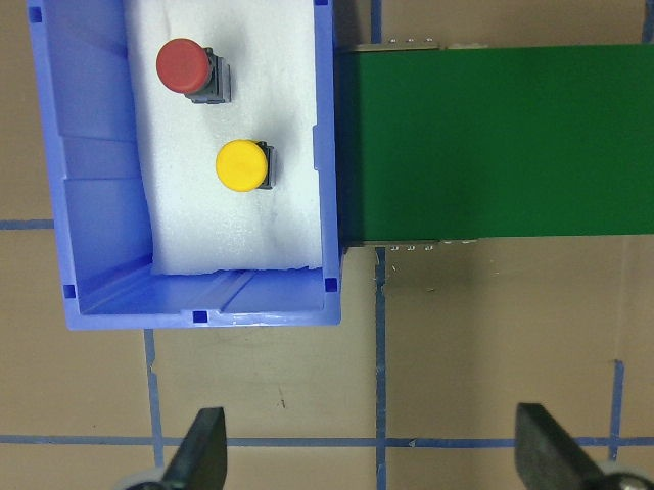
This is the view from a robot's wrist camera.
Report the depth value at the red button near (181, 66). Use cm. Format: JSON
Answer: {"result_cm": 34}
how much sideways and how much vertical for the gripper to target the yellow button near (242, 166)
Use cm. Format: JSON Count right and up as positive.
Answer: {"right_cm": -8, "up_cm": 9}
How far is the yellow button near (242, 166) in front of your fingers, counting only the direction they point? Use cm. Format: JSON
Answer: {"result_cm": 20}
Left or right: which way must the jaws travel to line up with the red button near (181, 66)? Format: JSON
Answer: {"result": "left"}
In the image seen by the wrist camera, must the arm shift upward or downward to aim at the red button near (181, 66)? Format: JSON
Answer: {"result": "up"}
